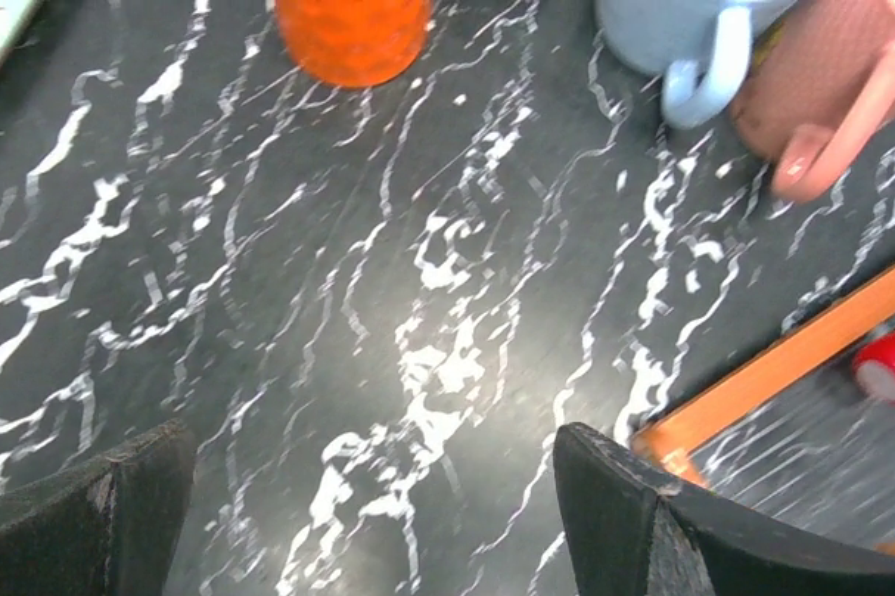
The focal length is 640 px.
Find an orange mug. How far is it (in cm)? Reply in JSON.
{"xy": [354, 40], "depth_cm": 32.2}
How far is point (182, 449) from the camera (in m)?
0.146
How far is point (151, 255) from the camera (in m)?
0.355
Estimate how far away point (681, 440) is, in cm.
32.4
